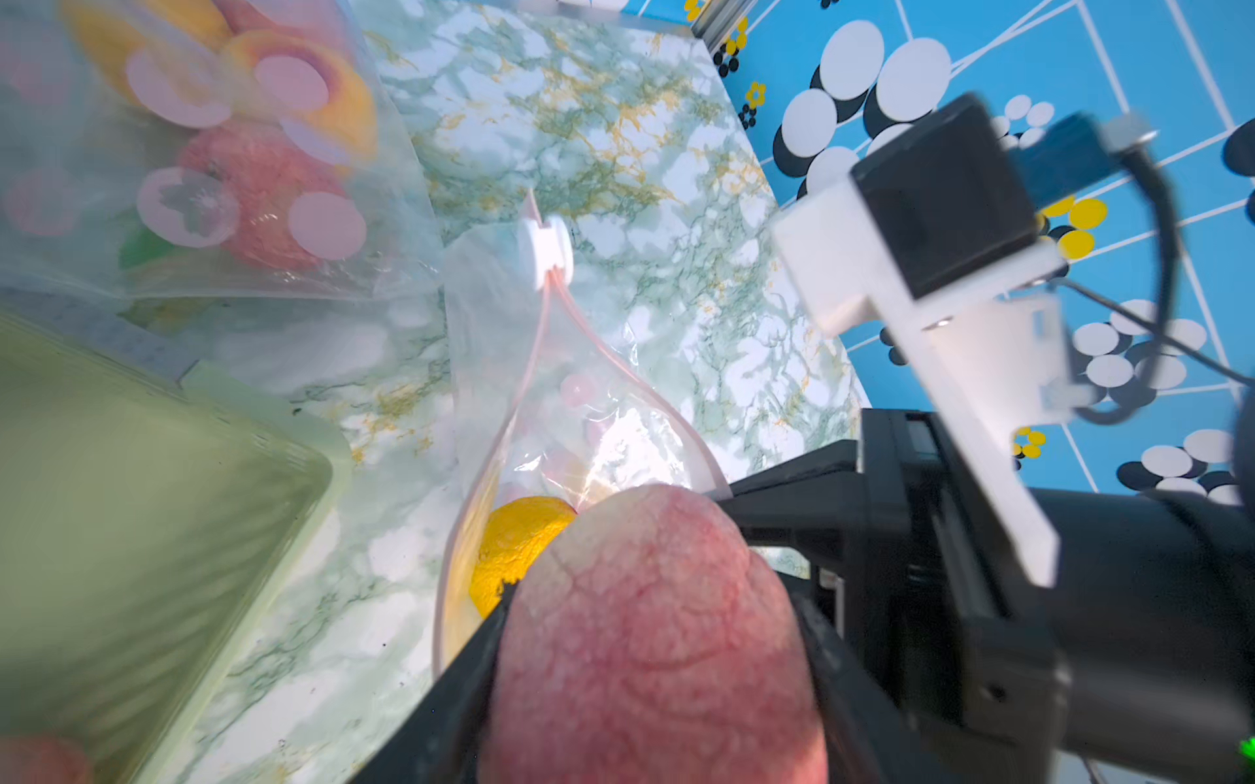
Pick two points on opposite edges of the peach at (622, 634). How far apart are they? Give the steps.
Actual size ≈ 5.4 cm
Opposite edges: (503, 634), (800, 634)
Size in pixels = 800 − 503 = 297 px
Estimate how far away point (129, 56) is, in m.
0.16
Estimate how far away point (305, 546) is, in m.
0.18
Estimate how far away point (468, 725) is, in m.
0.07
